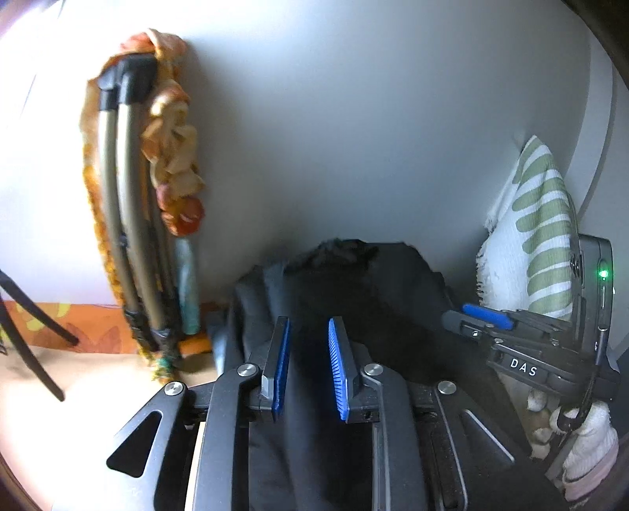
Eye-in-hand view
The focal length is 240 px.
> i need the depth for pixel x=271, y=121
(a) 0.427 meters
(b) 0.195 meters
b
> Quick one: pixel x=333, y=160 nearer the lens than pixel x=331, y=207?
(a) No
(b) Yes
b
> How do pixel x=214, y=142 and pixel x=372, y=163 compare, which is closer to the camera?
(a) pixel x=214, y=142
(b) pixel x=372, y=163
a
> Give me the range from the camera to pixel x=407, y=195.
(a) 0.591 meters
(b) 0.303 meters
b
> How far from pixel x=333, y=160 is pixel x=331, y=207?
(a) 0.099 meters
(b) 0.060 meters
b
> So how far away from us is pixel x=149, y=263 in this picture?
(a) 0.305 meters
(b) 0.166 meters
b
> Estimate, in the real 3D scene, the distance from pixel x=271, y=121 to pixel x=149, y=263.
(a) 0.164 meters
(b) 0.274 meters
a
